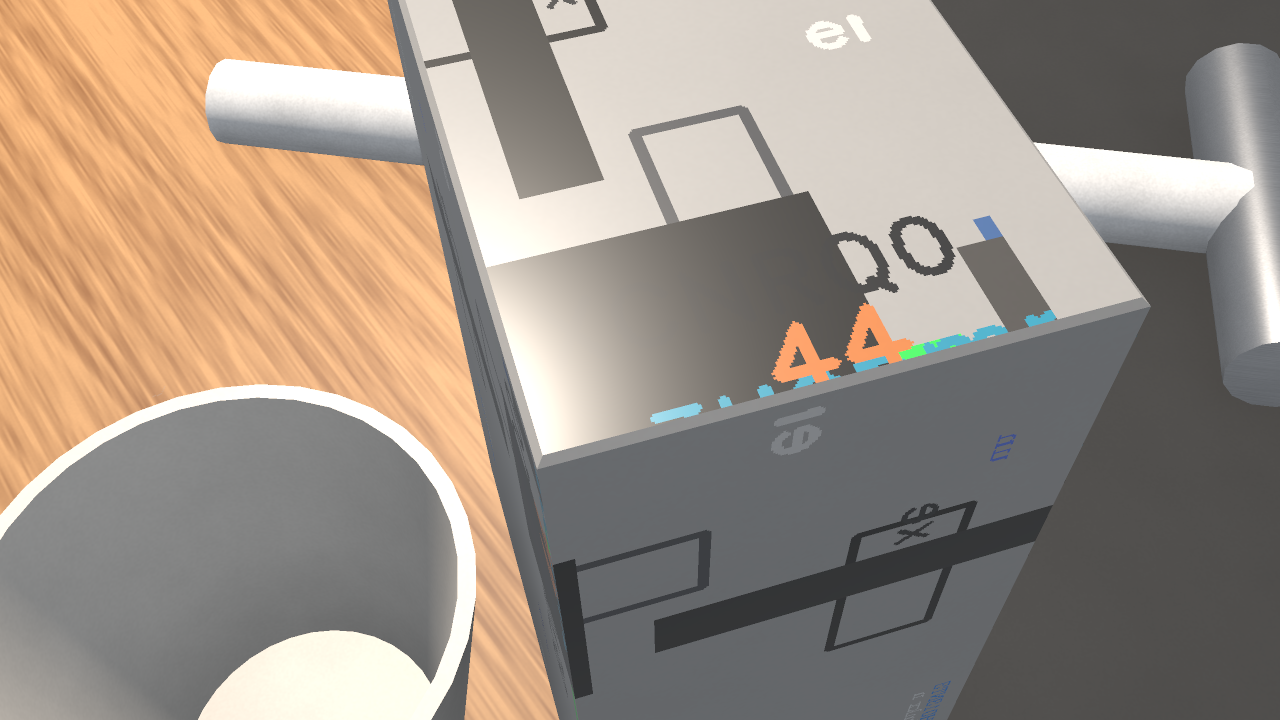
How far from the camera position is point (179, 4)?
41.8cm

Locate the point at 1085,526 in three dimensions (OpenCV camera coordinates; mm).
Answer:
(106, 40, 292)

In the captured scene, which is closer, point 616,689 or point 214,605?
point 616,689

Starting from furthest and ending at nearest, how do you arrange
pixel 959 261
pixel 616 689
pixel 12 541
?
pixel 12 541, pixel 616 689, pixel 959 261

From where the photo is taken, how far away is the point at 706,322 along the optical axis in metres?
0.120

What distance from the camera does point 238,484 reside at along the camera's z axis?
0.240 m

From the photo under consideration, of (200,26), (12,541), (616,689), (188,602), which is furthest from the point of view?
(200,26)

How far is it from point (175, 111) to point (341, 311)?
0.104 metres

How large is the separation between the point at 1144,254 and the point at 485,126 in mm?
259

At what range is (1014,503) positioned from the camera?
0.486 ft

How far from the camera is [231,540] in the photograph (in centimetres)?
24.9

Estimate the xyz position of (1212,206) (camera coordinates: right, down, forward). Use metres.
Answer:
(0.150, -0.040, 0.322)

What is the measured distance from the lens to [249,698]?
266 mm

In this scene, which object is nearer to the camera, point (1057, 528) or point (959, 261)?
point (959, 261)

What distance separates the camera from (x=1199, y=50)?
1.292 ft

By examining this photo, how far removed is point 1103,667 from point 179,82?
1.049ft

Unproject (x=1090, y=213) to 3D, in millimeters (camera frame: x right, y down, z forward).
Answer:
(120, -39, 328)

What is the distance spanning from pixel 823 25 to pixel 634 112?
2.7cm

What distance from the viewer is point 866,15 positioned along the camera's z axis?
5.80 inches

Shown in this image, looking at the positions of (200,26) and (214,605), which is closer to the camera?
(214,605)

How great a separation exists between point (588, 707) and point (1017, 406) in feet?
0.223

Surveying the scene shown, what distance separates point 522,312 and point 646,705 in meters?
0.068

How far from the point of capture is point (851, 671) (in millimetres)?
177
